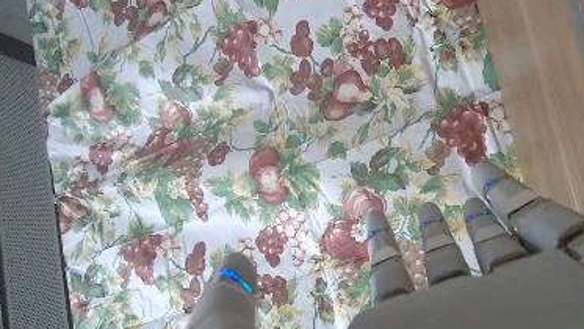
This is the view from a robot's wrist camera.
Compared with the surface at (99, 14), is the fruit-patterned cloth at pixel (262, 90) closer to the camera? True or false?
True
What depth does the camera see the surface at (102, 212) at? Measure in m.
0.748 metres
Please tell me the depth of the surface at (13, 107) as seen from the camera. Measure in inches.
54.6 inches
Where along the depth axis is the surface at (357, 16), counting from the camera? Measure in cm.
59.0 centimetres
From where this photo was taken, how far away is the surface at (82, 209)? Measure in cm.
76.4 centimetres
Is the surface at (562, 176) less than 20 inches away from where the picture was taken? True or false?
True
